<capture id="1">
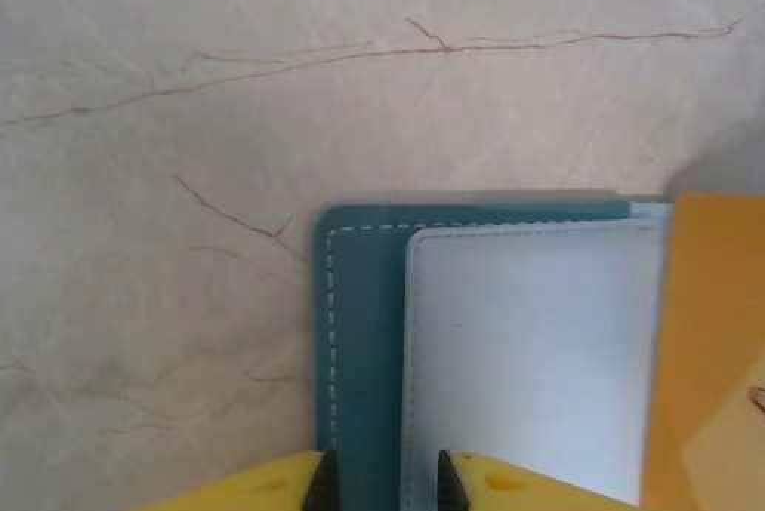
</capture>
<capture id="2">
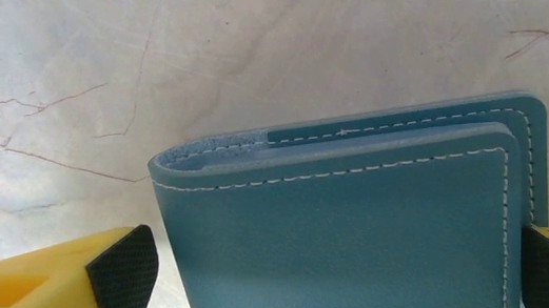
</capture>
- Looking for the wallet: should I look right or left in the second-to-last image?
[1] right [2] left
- 1
